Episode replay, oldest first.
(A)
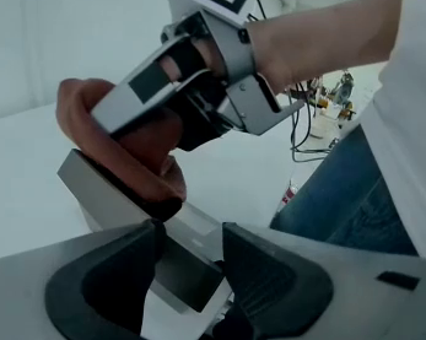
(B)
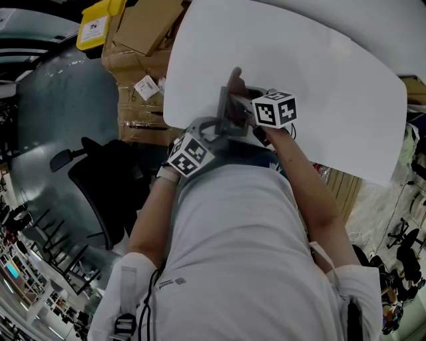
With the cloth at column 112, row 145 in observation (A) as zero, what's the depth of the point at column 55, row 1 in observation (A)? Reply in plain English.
by 13.8 cm
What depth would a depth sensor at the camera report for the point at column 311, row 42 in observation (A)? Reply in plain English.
It's roughly 13.5 cm from the lens.
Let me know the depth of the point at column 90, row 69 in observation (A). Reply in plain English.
I'd estimate 47.3 cm.
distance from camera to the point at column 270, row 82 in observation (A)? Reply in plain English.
15.3 cm, roughly.
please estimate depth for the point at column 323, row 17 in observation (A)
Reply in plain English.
Estimated at 12.4 cm.
